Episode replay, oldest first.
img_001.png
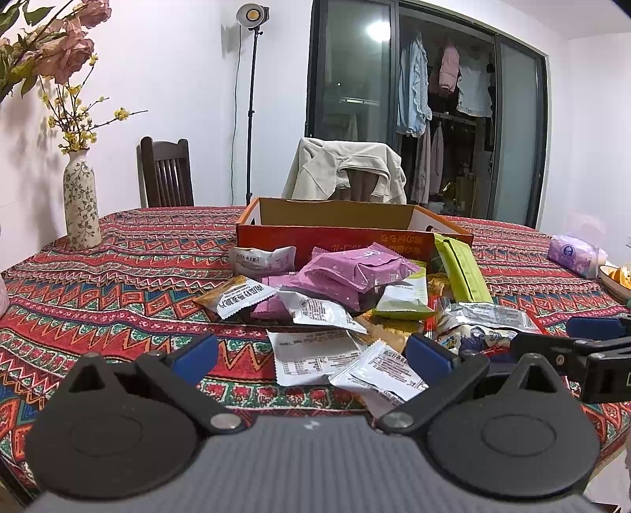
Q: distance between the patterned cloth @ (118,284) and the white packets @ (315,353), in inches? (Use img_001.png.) 10.7 inches
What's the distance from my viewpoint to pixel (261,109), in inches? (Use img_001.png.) 69.6 inches
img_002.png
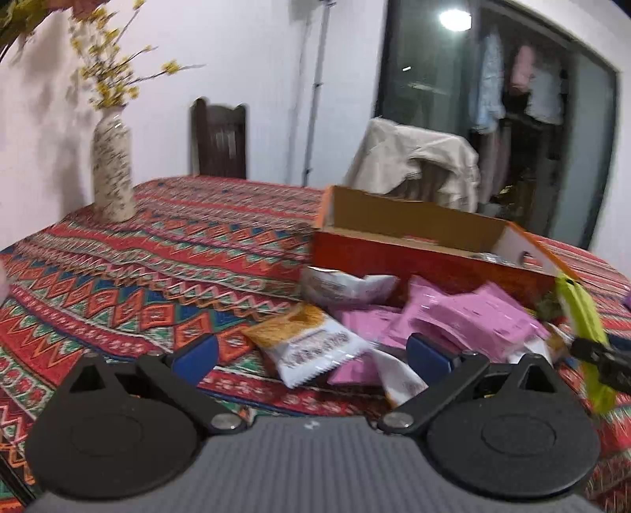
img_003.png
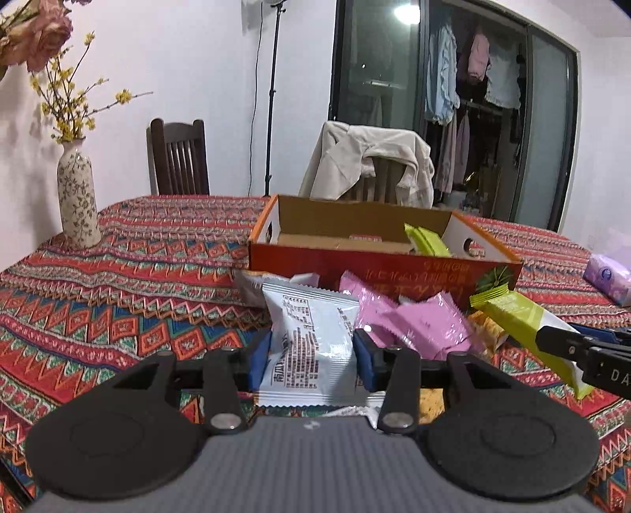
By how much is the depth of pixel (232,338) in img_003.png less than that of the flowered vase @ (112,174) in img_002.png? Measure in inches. 4.3 inches
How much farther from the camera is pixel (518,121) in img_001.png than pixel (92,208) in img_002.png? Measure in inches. 61.4 inches
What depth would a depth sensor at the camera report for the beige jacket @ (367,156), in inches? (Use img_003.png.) 47.2 inches
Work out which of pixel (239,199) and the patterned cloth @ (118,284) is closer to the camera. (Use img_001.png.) the patterned cloth @ (118,284)
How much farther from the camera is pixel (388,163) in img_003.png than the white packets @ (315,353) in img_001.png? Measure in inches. 39.3 inches
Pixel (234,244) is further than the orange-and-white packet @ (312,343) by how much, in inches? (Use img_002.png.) 7.4 inches
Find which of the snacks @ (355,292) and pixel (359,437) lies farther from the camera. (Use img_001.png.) the snacks @ (355,292)
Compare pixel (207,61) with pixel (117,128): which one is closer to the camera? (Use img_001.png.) pixel (117,128)
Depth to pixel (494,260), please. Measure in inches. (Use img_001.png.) 19.4 inches
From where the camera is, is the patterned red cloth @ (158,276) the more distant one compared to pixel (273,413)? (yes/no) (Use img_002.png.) yes
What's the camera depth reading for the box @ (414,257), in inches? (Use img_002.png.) 9.8 inches
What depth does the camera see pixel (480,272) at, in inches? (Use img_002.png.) 9.7 inches
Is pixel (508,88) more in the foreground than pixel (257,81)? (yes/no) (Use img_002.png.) no
